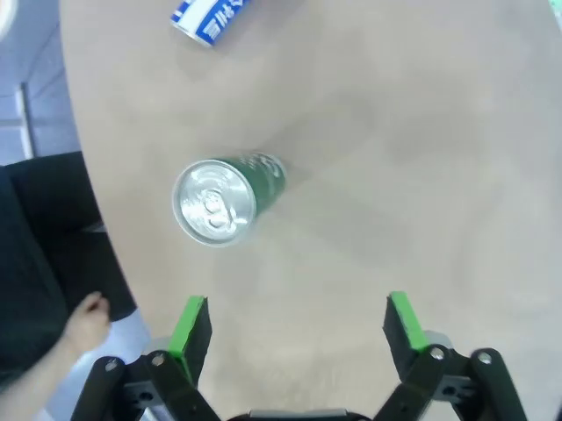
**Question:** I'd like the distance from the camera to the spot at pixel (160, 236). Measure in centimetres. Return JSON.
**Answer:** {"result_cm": 34.2}

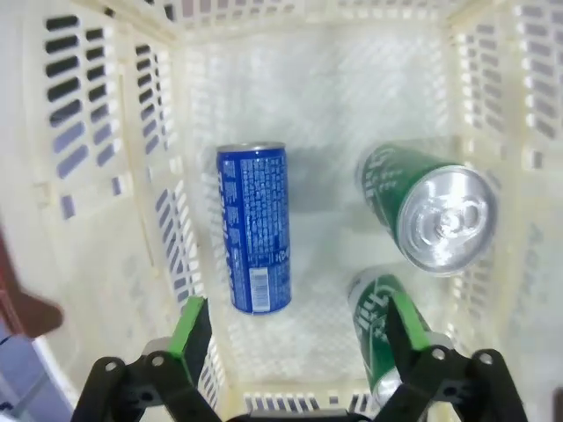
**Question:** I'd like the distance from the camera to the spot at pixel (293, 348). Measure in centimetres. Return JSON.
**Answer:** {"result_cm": 31.1}

